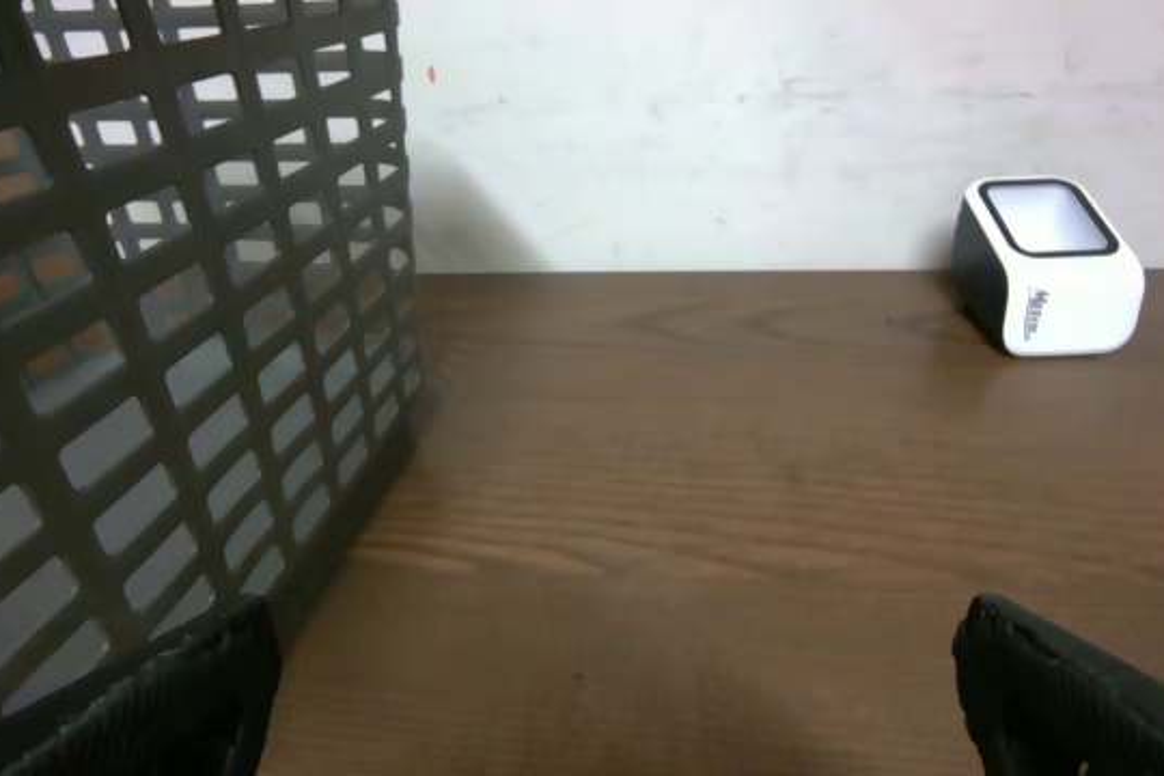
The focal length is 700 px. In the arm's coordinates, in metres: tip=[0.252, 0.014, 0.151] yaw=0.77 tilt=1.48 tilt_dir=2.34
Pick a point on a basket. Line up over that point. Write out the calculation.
Basket: pixel (132, 324)
Where the gripper would land: below the image
Error right in the image ≈ -0.125 m
Error up in the image ≈ 0.100 m
Image right, in the arm's axes = (cos(yaw), sin(yaw)) = (cos(0.77), sin(0.77)) = (0.718, 0.696)
Image up, in the arm's axes = (-sin(yaw), cos(yaw)) = (-0.696, 0.718)
Move = error right × image right + error up × image up = -0.125 × (0.718, 0.696) + 0.100 × (-0.696, 0.718) = (-0.159, -0.015) m
Target = tip + move = (0.252, 0.014) + (-0.159, -0.015) = (0.093, -0.001) m
Length of the move = √((-0.159)² + (-0.015)²) = 0.160 m
Lined up before the move (within 0.02 m)? 0.160 ≥ 0.02, so no
